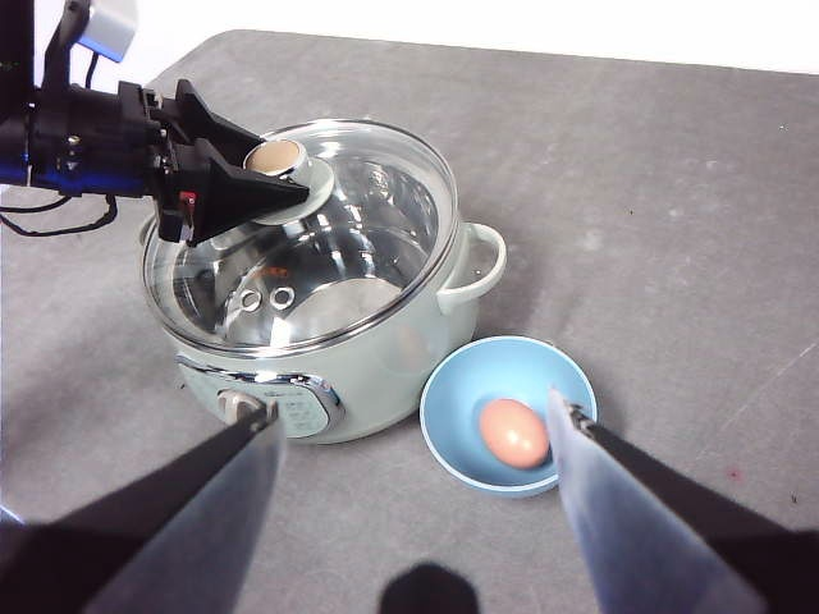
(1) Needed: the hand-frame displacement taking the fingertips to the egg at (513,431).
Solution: That's 6.6cm to the right, 15.5cm down and 22.7cm forward.
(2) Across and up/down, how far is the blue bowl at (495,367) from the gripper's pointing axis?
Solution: The alignment correction needed for the blue bowl at (495,367) in gripper coordinates is 5.9cm to the right and 13.1cm down.
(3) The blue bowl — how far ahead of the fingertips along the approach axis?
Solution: The blue bowl: 27.6cm.
